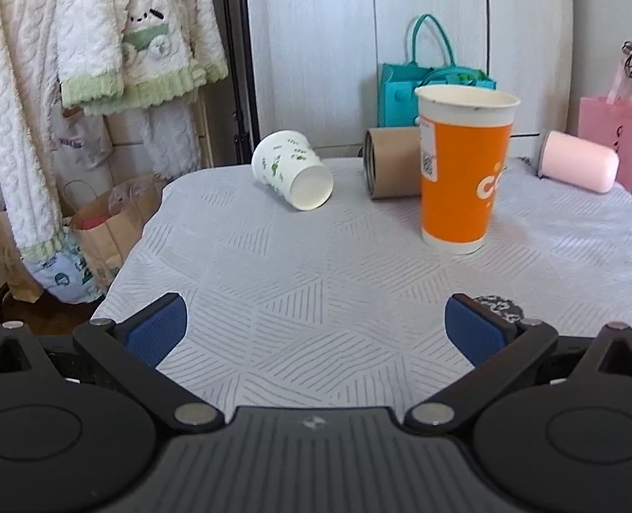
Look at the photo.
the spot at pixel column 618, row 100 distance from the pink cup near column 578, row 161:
70.2 cm
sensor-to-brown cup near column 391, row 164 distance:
39.5 cm
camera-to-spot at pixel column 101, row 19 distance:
51.3 cm
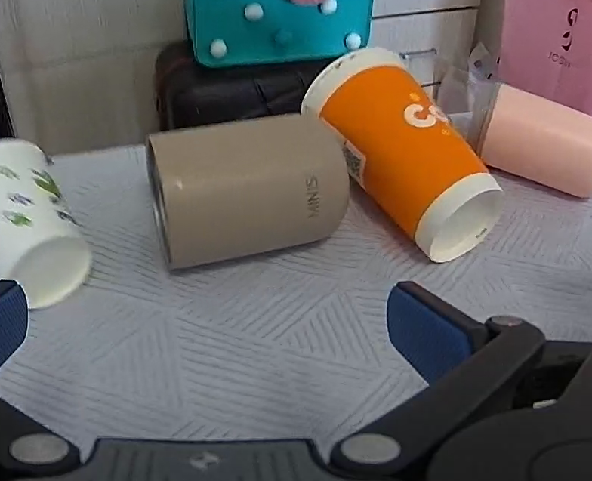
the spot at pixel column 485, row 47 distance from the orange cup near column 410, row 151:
100.6 cm
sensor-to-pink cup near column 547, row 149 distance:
37.4 cm
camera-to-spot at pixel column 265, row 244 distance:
30.8 cm
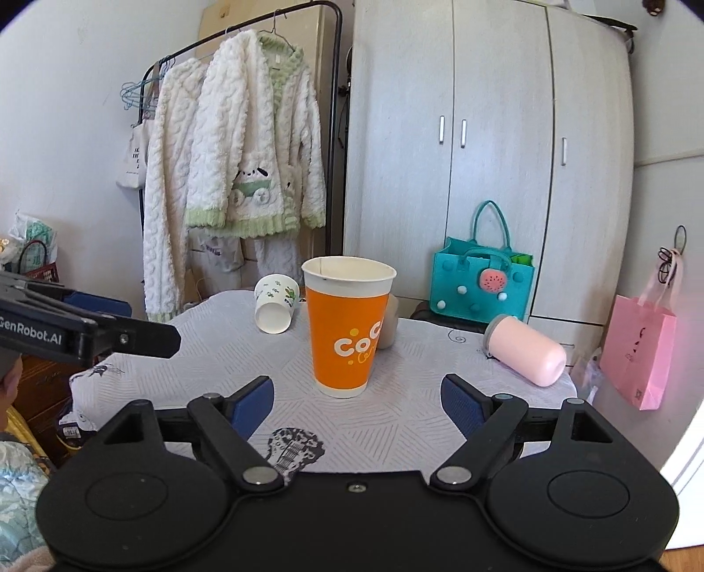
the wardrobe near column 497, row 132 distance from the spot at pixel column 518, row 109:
12.1 cm
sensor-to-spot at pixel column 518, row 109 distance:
82.9 cm
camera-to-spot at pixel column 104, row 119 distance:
91.1 cm
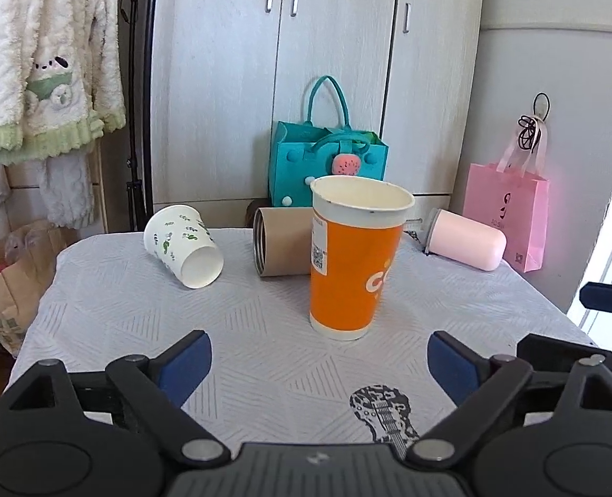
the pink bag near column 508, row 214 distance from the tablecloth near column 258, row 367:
95.2 cm
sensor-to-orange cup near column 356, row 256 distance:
30.8 cm
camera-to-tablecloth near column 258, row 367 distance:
31.0 cm
